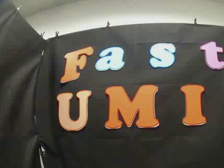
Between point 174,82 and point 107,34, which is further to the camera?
point 107,34

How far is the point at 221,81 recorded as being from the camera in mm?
1121

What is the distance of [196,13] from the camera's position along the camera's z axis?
1915mm

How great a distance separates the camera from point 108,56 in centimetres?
148.9

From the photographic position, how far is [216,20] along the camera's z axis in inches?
70.67

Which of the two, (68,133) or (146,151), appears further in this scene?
(68,133)

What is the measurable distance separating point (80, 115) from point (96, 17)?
140.2cm

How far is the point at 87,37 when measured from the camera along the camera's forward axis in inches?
65.90

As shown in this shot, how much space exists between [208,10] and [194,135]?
197.5 centimetres

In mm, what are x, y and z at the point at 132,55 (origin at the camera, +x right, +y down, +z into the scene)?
(156, -273, 1430)

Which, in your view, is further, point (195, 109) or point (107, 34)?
point (107, 34)

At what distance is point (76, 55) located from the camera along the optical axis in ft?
5.289

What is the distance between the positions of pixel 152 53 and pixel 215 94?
2.138ft

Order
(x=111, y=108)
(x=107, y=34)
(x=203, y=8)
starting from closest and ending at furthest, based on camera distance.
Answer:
1. (x=111, y=108)
2. (x=107, y=34)
3. (x=203, y=8)

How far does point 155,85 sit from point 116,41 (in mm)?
616

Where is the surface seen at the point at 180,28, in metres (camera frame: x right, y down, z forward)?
(0.569, -0.621, 1.447)

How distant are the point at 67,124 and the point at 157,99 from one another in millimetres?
793

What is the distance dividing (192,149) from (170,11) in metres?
1.911

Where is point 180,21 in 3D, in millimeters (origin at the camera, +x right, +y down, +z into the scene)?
(718, -907, 1867)

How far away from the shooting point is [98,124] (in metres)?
1.286

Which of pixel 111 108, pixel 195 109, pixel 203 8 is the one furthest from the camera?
pixel 203 8

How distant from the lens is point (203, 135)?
1004 millimetres

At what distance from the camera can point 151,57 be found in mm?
1371
